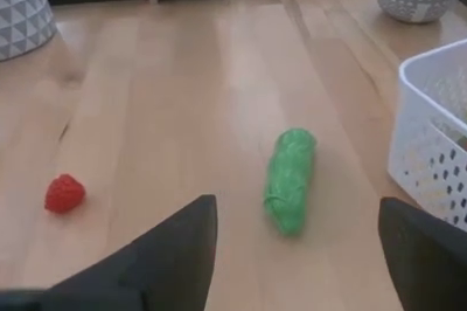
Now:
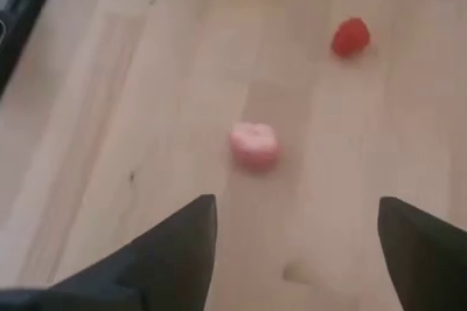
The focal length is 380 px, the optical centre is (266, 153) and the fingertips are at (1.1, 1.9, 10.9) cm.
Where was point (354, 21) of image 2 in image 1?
[64, 179]
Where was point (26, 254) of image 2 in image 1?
out of view
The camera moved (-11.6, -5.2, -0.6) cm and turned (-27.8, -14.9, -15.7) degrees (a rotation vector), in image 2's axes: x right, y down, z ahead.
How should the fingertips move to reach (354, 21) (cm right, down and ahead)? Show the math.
Same point in image 1: (64, 179)
Lens distortion: small
Corrected for the turn = (64, 179) rotated by (27.8, 14.9, 15.7) degrees = (189, -53)
Parallax in x = 189 − 354 = -165 px
Pixels from centre = 189 − 266 = -77 px
Depth = (focal length × move right − pixels from centre × move ahead) / parallax = (380 × (-11.6) − (-77) × (-0.6)) / (-165) = (-4408 − 46.2) / (-165) = -4454.2 / (-165) = 27.0 cm
Right of the camera = (x − centre x) × depth / focal length = (354 − 266) × 27.0 / 380 = 6.3 cm
Down from the camera = (y − centre y) × depth / focal length = (21 − 153) × 27.0 / 380 = -9.4 cm
Offset = (right, down, depth) − fingertips = (6.3, -9.4, 27.0) − (1.1, 1.9, 10.9) = (5.2, -11.3, 16.1) cm
Between the fingers? no
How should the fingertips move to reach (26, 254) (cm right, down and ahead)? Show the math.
Same point in image 1: out of view, so can't triangulate
Estimated depth ≈ 24.9 cm
Right of the camera ≈ -15.9 cm
Down from the camera ≈ 6.7 cm
Offset = (right, down, depth) − fingertips = (-15.9, 6.7, 24.9) − (1.1, 1.9, 10.9) = (-17.0, 4.8, 14.0) cm
Between the fingers? no
